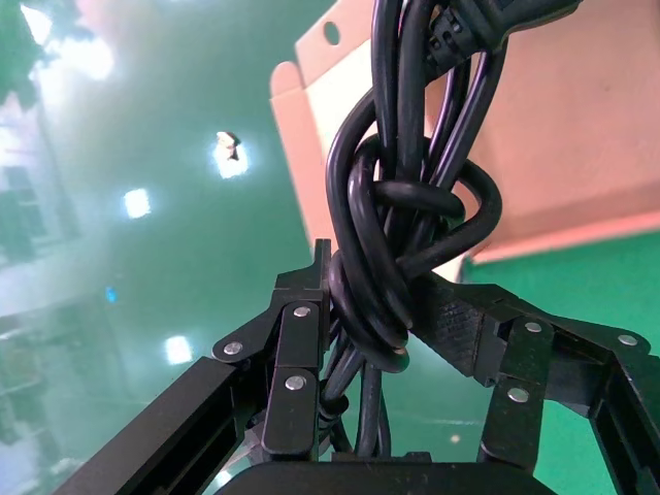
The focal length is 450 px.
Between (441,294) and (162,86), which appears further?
(162,86)

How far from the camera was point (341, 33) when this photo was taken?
0.460 meters

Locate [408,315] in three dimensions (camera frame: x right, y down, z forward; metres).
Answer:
(0.024, 0.020, 0.134)

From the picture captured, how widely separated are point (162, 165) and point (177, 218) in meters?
0.085

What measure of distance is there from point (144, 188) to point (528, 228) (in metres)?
0.594

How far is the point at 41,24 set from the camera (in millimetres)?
811

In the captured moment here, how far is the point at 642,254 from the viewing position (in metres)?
0.375

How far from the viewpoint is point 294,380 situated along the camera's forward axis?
0.313 ft

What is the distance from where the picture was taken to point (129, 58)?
0.686 metres

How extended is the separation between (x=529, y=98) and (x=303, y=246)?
1.014 ft

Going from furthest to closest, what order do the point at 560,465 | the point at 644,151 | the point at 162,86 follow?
the point at 162,86 → the point at 560,465 → the point at 644,151

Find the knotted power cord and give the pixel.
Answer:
[398, 237]

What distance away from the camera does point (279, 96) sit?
0.537 metres

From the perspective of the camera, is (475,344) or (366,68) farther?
(366,68)

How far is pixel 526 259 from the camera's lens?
0.430 meters

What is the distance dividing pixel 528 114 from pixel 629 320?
0.665ft

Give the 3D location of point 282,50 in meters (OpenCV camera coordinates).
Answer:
(-0.056, -0.231, 0.526)

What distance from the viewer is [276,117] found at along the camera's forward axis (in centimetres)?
54.5
